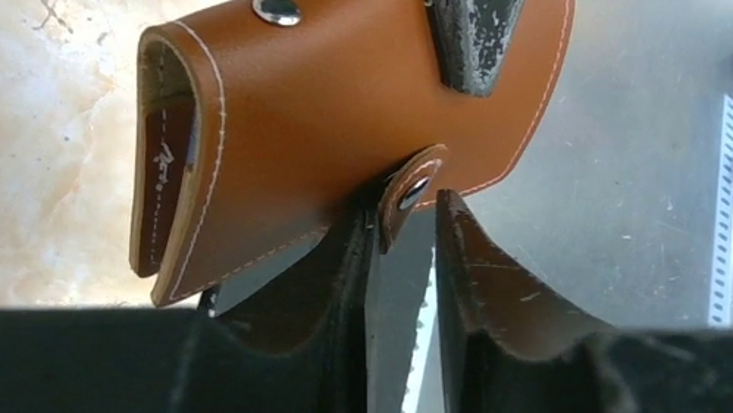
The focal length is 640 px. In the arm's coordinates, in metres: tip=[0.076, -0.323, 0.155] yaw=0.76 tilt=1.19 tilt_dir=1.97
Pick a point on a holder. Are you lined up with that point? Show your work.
Holder: at (334, 93)
Where the gripper would land if lowered straight down: (173, 220)
Gap right in the image ~ -0.044 m, after correcting for the viewing angle (in raw pixels, the point is right of the landing spot)
Gap up in the image ~ 0.015 m
Image right, in the arm's axes = (cos(yaw), sin(yaw)) = (cos(0.76), sin(0.76)) = (0.725, 0.689)
Image up, in the arm's axes = (-sin(yaw), cos(yaw)) = (-0.689, 0.725)
Move = gap right * image right + gap up * image up = -0.044 * (0.725, 0.689) + 0.015 * (-0.689, 0.725) = (-0.042, -0.019) m
Target = tip + move = (0.076, -0.323) + (-0.042, -0.019) = (0.034, -0.342) m
Distance to move = sqrt((-0.042)**2 + (-0.019)**2) = 0.046 m
Lined up (within 0.02 m)? 0.046 >= 0.02, so no
